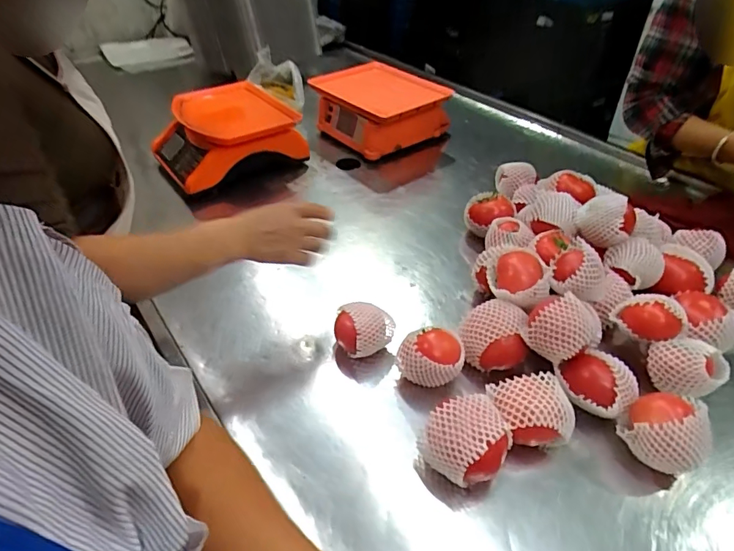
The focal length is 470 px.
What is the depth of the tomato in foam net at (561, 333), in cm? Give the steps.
Edges: (526, 343), (595, 310)
Physical span: about 9.7 cm
Span in pixels = sqrt((595 - 526)^2 + (343 - 310)^2) = 76 px
Depth = focal length * physical span / span in pixels = 470 * 9.7 / 76 = 60.0 cm
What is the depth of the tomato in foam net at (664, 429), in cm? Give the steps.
Edges: (616, 433), (712, 433)
Physical span: about 11.0 cm
Span in pixels = 712 - 616 = 96 px
Depth = focal length * physical span / span in pixels = 470 * 11.0 / 96 = 53.9 cm
